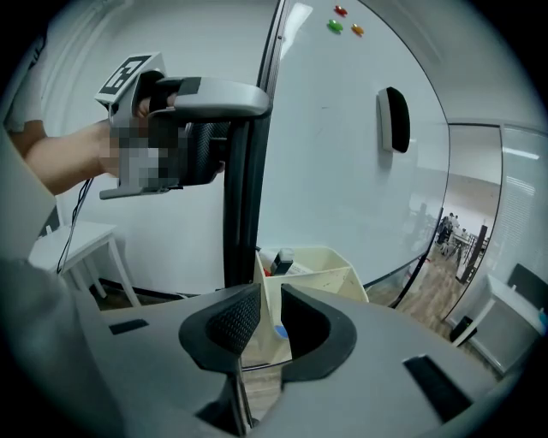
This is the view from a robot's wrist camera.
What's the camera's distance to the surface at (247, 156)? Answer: Roughly 12.1 cm
